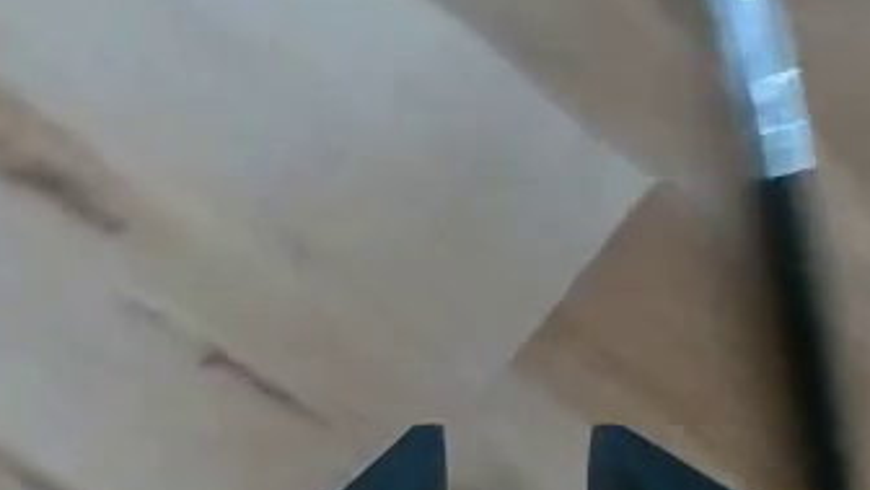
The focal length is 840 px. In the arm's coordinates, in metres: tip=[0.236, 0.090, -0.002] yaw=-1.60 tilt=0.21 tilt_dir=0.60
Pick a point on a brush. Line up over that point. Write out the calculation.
Brush: at (778, 172)
Where the gripper would land: (536, 420)
Gap right in the picture ≈ 0.032 m
Gap up in the picture ≈ 0.036 m
Picture right, in the arm's axes = (cos(yaw), sin(yaw)) = (cos(-1.60), sin(-1.60)) = (-0.029, -1.000)
Picture up, in the arm's axes = (-sin(yaw), cos(yaw)) = (1.000, -0.029)
Move = gap right * picture right + gap up * picture up = 0.032 * (-0.029, -1.000) + 0.036 * (1.000, -0.029) = (0.035, -0.033) m
Target = tip + move = (0.236, 0.090) + (0.035, -0.033) = (0.271, 0.057) m
Distance to move = sqrt(0.035^2 + (-0.033)^2) = 0.048 m
Already lined up (within 0.02 m)? 0.048 >= 0.02, so no
